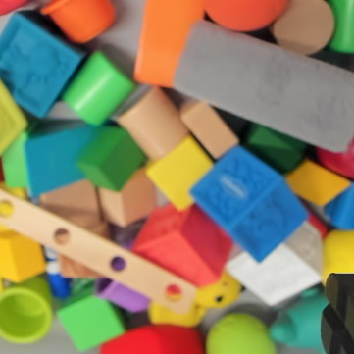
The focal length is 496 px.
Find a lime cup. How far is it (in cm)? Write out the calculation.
Position in the image: (21, 314)
Endpoints: (12, 284), (32, 343)
Size in pixels = √((32 - 12)² + (343 - 284)²) = 62 px
True size ≈ 5.8 cm
Distance = focal length × true size / size in pixels = 496 × 5.8 / 62 = 46.4 cm
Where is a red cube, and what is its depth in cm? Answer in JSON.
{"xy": [183, 242], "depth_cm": 37.5}
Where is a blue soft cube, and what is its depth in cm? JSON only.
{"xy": [250, 201], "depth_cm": 34.0}
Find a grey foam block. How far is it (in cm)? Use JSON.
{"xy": [275, 84], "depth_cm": 33.6}
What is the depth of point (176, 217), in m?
0.40
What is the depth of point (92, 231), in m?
0.42
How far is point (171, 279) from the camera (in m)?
0.39
